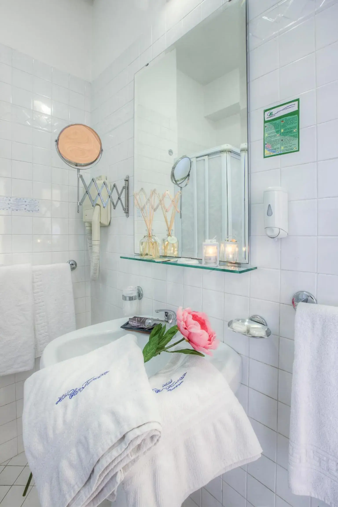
Operator: Which one is deeper in the image, the wall-mounted hair dryer at (95, 223) or the reed diffuser bottle at (148, 218)?
Robot: the wall-mounted hair dryer
Operator: Depth check: is the white towel at (52, 303) in front of the white plastic soap dispenser at (275, 212) from the camera's point of view? Write 1 for yes and 0 for no.
Robot: 0
Operator: The chrome soap dish at (250, 326) or the surface at (15, 110), farther from camera?
Robot: the surface at (15, 110)
Operator: Check the photo: how much farther is the surface at (50, 17) than the surface at (277, 141)?
Robot: 0.60 m
Operator: Based on this photo, what's the distance between the white towel at (52, 303) and the chrome soap dish at (250, 326)?
Robot: 1.00 m
Operator: Give me the depth of the surface at (129, 59).
Robot: 1.41 m
